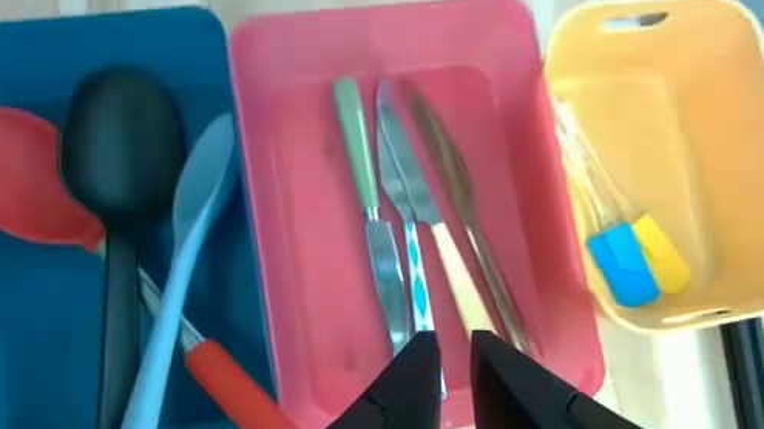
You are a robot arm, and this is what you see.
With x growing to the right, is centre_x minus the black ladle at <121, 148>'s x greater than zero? yes
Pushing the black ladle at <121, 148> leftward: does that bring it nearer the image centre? no
